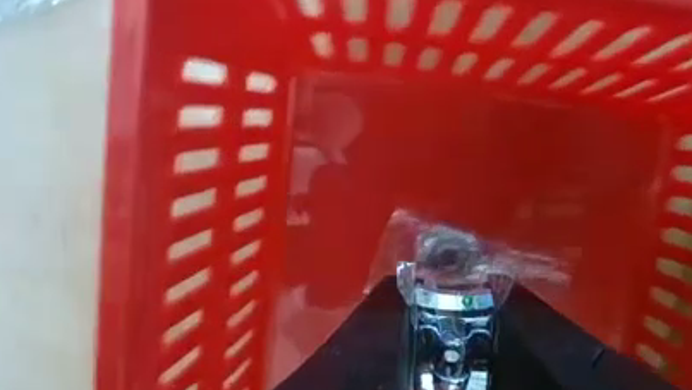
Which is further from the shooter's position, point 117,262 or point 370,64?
point 370,64

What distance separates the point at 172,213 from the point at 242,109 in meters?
0.03

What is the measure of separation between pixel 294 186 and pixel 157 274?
0.157ft

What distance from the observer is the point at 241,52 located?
101mm

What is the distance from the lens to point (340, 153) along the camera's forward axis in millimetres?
129

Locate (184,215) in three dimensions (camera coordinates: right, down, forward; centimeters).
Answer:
(-2.6, 0.3, 9.4)

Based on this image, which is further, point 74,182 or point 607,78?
point 74,182

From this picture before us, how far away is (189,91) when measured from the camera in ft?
0.30

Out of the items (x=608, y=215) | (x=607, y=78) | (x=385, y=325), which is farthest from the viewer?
(x=608, y=215)

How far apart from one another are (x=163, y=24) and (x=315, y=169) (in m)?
0.06

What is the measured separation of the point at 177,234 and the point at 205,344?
0.086ft

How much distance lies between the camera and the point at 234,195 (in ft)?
0.36

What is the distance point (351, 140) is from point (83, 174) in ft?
0.21

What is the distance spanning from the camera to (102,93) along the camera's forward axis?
5.26 inches

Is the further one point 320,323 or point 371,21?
point 320,323

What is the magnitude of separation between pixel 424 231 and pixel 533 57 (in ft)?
0.16

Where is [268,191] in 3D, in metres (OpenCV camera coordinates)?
(-0.017, -0.001, 0.125)

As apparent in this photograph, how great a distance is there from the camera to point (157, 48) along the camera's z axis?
0.261 ft

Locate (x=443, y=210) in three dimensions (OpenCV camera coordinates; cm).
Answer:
(2.3, 0.4, 12.8)

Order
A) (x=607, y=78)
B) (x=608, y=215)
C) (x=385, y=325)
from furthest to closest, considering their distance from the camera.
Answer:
(x=608, y=215) > (x=607, y=78) > (x=385, y=325)

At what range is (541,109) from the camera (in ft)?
0.40

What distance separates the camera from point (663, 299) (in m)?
0.12

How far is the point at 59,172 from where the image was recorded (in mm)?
137
